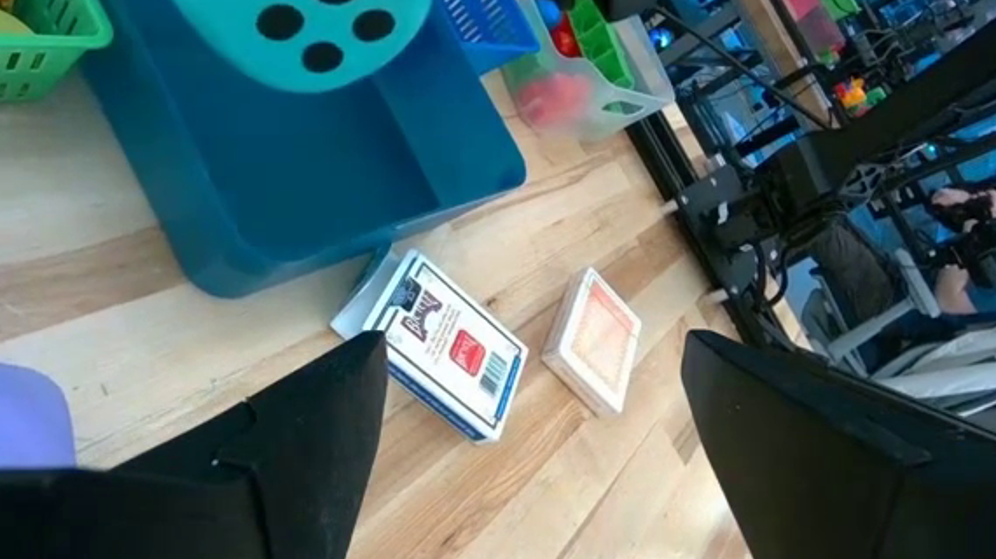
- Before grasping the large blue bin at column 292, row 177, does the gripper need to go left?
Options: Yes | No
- Yes
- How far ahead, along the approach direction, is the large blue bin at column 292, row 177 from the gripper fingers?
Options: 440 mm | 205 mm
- 205 mm
